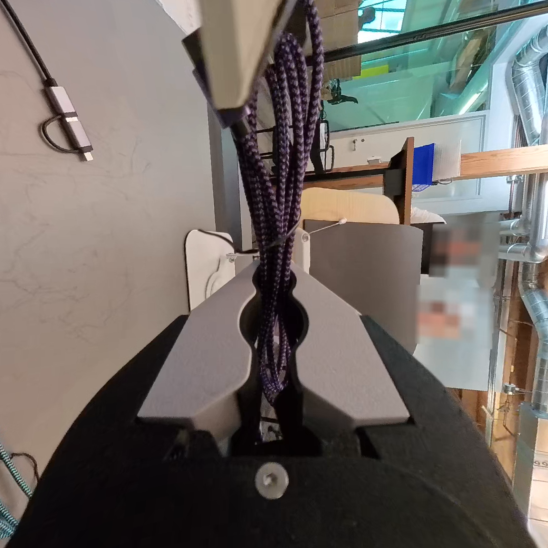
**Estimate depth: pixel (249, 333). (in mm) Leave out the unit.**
101

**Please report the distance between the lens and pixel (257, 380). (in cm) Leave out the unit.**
7.5

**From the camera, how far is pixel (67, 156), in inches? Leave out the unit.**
10.1

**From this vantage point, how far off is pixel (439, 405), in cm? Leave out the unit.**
6.5

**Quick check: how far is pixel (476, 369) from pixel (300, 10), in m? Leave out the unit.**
5.341

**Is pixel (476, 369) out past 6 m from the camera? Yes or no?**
no

